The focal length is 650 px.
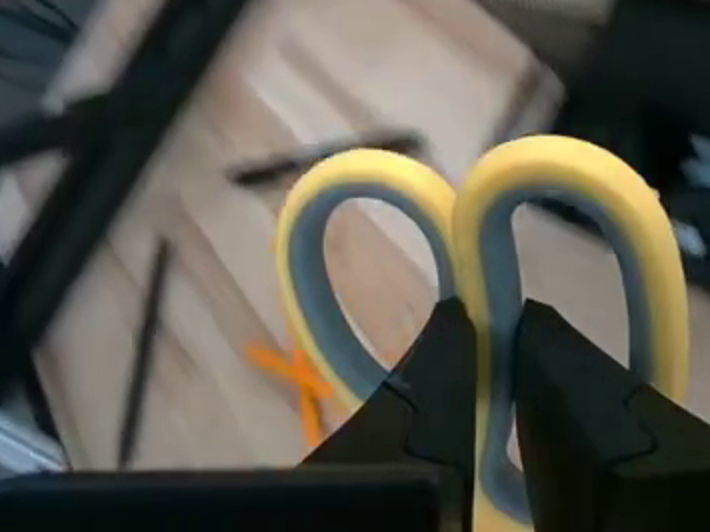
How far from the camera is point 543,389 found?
79mm

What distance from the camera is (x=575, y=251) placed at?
0.260 m

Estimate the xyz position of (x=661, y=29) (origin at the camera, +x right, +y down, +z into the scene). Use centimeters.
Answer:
(12.3, -9.5, 24.3)

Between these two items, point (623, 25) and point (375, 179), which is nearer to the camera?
point (375, 179)

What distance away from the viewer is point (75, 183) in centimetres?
50.8

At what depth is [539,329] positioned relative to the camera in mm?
92

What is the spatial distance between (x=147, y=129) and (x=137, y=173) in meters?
0.034

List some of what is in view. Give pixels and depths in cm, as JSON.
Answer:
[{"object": "yellow-handled scissors", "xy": [487, 271], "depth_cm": 9.6}]

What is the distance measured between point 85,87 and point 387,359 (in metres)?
0.389

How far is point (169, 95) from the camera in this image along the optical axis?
454 mm

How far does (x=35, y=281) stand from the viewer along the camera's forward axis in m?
0.524

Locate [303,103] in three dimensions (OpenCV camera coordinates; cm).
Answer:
(-2.9, -9.6, 38.5)

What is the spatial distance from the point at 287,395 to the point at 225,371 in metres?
0.053

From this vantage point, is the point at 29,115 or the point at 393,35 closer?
the point at 393,35

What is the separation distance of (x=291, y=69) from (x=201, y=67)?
0.085m

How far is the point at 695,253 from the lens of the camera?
223mm

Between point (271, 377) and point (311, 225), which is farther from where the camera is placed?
point (271, 377)

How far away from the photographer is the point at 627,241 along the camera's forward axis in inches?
3.51
